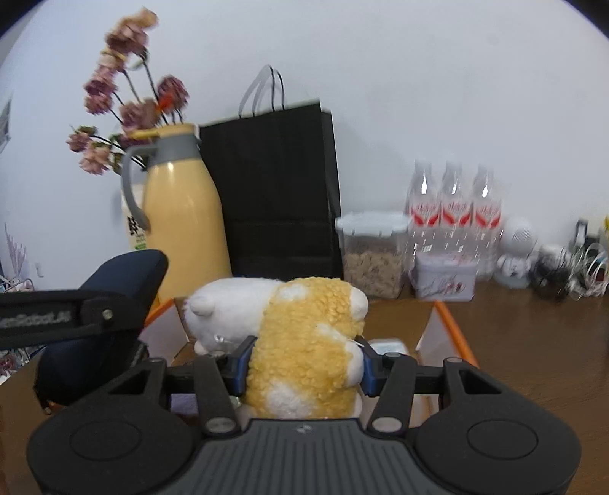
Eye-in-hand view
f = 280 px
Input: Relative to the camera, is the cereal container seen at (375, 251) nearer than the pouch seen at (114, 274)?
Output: No
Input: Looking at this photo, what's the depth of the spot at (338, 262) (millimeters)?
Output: 501 millimeters
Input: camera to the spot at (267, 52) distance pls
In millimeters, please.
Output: 467 millimeters
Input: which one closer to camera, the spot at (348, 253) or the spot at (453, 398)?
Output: The spot at (453, 398)
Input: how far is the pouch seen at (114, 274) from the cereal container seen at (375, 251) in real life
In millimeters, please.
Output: 368 millimeters
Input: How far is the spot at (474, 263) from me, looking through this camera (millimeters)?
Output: 408 millimeters
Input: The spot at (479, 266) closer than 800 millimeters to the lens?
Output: Yes
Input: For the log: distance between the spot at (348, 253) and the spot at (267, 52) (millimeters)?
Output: 469 millimeters
